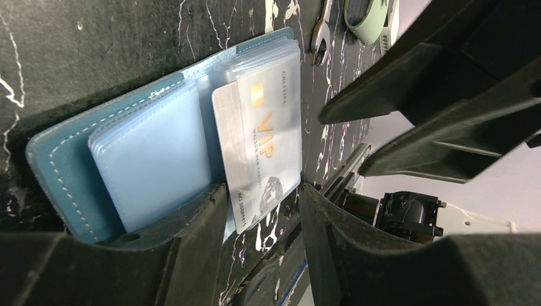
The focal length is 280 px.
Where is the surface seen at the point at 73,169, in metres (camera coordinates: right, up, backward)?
(-0.051, -0.004, -0.072)

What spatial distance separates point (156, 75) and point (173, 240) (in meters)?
0.063

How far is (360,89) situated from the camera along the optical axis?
150 millimetres

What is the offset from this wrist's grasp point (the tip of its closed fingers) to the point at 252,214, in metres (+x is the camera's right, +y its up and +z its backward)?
(-0.005, -0.017, -0.013)

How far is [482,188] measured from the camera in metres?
0.607

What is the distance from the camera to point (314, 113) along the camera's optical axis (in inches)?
10.75

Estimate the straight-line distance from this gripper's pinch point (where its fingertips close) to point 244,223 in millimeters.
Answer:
25

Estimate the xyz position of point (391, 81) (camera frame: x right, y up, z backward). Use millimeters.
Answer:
(72, 42, -156)

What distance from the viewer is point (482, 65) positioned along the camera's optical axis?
153 mm

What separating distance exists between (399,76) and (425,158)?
1.90 inches

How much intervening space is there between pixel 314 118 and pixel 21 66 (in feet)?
0.786

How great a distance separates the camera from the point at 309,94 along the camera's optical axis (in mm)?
250

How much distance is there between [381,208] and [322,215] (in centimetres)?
38.8

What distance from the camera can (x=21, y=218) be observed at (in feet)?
0.241

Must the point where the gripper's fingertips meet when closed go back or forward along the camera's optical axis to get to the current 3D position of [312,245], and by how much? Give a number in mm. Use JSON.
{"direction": "back", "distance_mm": 40}

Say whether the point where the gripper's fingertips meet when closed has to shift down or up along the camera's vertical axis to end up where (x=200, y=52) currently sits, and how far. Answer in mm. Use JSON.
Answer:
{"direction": "up", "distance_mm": 63}

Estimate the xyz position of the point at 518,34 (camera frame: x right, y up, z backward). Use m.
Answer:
(0.129, 0.062, -0.139)

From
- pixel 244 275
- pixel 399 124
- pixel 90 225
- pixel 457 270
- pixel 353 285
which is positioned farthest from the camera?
pixel 399 124

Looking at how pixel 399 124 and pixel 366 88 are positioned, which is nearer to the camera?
pixel 366 88

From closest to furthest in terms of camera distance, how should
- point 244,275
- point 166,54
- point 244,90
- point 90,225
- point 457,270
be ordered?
point 457,270, point 90,225, point 166,54, point 244,90, point 244,275

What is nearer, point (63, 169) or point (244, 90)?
point (63, 169)

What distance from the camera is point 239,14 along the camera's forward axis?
0.453 ft

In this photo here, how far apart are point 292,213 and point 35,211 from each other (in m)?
0.227

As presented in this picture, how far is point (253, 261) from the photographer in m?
0.217

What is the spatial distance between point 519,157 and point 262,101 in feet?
2.223

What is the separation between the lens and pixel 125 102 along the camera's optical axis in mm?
82

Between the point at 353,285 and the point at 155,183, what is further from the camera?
the point at 155,183
